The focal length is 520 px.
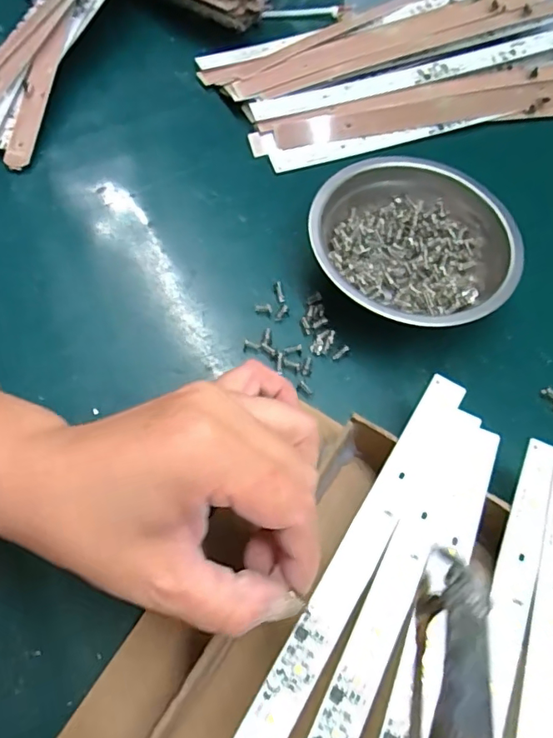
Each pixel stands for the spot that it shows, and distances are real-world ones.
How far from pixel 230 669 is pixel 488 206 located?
0.307 metres

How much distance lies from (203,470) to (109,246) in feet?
0.744

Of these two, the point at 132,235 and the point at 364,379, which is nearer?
the point at 364,379

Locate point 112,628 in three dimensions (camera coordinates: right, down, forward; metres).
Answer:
(-0.077, 0.122, 0.243)

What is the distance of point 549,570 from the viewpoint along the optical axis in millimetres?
233

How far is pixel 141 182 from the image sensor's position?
14.34 inches

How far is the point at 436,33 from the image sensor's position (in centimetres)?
42.4

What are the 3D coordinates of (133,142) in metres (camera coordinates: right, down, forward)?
(-0.105, -0.166, 0.380)

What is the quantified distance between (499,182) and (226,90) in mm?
232

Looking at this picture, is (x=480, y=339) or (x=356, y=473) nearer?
(x=356, y=473)

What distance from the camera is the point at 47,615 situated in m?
0.243

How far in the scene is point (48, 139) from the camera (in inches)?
14.77

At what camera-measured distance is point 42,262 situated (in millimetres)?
333

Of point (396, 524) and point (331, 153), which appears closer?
point (396, 524)

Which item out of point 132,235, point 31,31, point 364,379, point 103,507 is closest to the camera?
point 103,507

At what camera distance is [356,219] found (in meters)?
0.348

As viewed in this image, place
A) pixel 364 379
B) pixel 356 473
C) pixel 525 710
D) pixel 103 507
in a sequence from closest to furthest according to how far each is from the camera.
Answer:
pixel 103 507 → pixel 525 710 → pixel 356 473 → pixel 364 379

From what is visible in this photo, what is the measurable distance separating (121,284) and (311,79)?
0.733 ft

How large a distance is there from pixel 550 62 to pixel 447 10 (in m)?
0.096

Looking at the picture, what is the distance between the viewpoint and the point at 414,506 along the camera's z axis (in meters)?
0.243

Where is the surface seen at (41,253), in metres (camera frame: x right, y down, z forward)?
(-0.153, -0.075, 0.336)

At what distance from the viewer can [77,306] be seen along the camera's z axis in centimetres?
32.5

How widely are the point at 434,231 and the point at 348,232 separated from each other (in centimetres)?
5.9
